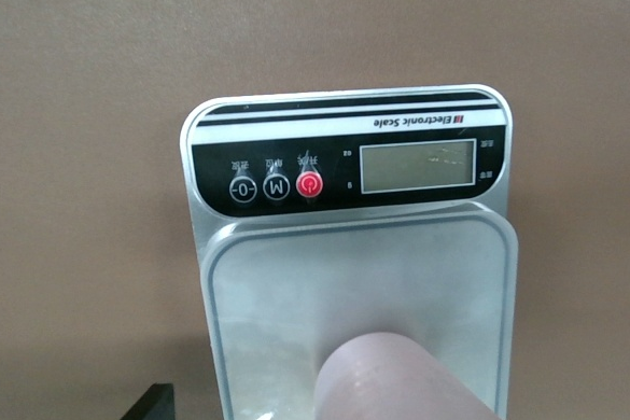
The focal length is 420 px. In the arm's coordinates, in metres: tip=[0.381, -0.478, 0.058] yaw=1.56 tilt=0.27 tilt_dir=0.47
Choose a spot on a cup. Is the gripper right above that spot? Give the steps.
Cup: pixel (408, 405)
Going straight down, the gripper lands at: (294, 350)
Gap right in the image: about 0.035 m
Gap up in the image: about 0.015 m, after correcting for the viewing angle (in raw pixels, the point is below the landing spot)
Image right, in the arm's axes = (cos(yaw), sin(yaw)) = (cos(1.56), sin(1.56)) = (0.011, 1.000)
Image up, in the arm's axes = (-sin(yaw), cos(yaw)) = (-1.000, 0.011)
Move = gap right * image right + gap up * image up = 0.035 * (0.011, 1.000) + 0.015 * (-1.000, 0.011) = (-0.015, 0.035) m
New position = tip + move = (0.381, -0.478) + (-0.015, 0.035) = (0.366, -0.443) m
Length of the move = sqrt((-0.015)^2 + 0.035^2) = 0.038 m
Lined up (within 0.02 m)? 0.038 >= 0.02, so no
